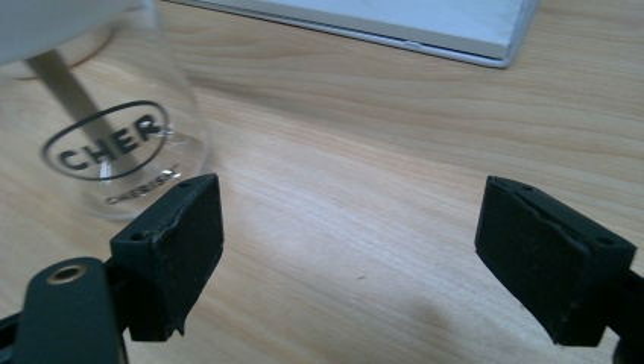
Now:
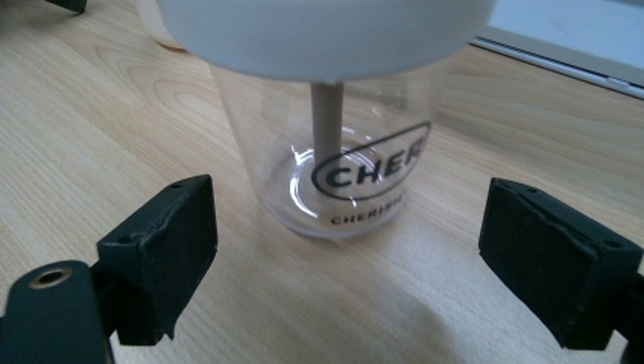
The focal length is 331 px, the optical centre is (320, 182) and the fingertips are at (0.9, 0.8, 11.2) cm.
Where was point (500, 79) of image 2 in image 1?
[318, 55]
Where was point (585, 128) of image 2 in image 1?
[383, 87]
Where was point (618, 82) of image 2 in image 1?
[413, 44]
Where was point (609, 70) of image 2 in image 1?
[406, 34]
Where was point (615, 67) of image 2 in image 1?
[410, 32]
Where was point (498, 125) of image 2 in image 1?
[309, 95]
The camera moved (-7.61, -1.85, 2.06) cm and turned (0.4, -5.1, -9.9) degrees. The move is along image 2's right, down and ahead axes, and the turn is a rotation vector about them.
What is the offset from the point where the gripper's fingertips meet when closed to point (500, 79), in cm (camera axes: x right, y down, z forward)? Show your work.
Match in image 1: (318, 55)
Lens distortion: small
Corrected for the turn = (318, 55) rotated by (-0.4, 5.1, 9.9) degrees = (369, 61)
Shift in x = 369 - 500 = -131 px
Pixels from centre = 369 - 320 = 49 px
Depth = (focal length * move right - pixels from centre * move ahead) / shift = (331 * (-7.61) - 49 * 2.06) / (-131) = (-2518.91 - 100.94) / (-131) = -2619.85 / (-131) = 20.0 cm
Right of the camera = (x - centre x) * depth / focal length = (500 - 320) * 20.0 / 331 = 10.9 cm
Down from the camera = (y - centre y) * depth / focal length = (79 - 182) * 20.0 / 331 = -6.2 cm
From the fingertips = (right, down, depth) - fingertips = (10.9, -6.2, 20.0) - (0.9, 0.8, 11.2) = (10.0, -7.0, 8.8) cm
Would the fingertips close on that exact spot? no
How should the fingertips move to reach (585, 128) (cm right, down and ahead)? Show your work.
Match in image 1: (383, 87)
Lens distortion: small
Corrected for the turn = (383, 87) rotated by (-0.4, 5.1, 9.9) degrees = (430, 102)
Shift in x = 430 - 585 = -155 px
Pixels from centre = 430 - 320 = 110 px
Depth = (focal length * move right - pixels from centre * move ahead) / shift = (331 * (-7.61) - 110 * 2.06) / (-155) = (-2518.91 - 226.6) / (-155) = -2745.51 / (-155) = 17.7 cm
Right of the camera: about 14.3 cm
Down from the camera: about -3.0 cm
From the fingertips = (right, down, depth) - fingertips = (14.3, -3.0, 17.7) - (0.9, 0.8, 11.2) = (13.4, -3.8, 6.5) cm
Would the fingertips close on that exact spot? no
